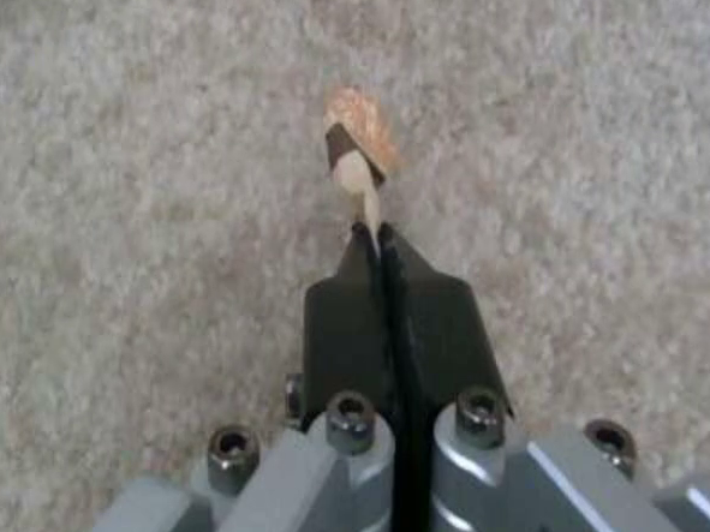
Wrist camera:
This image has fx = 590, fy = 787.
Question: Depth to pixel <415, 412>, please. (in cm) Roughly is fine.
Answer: 10 cm

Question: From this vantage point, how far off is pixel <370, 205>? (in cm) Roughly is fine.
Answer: 14 cm

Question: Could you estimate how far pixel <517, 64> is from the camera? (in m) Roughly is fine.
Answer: 0.16 m

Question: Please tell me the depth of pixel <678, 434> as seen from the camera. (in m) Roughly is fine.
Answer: 0.12 m

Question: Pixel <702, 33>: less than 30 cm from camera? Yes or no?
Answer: yes

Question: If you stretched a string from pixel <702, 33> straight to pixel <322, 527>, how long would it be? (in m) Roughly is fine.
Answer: 0.15 m

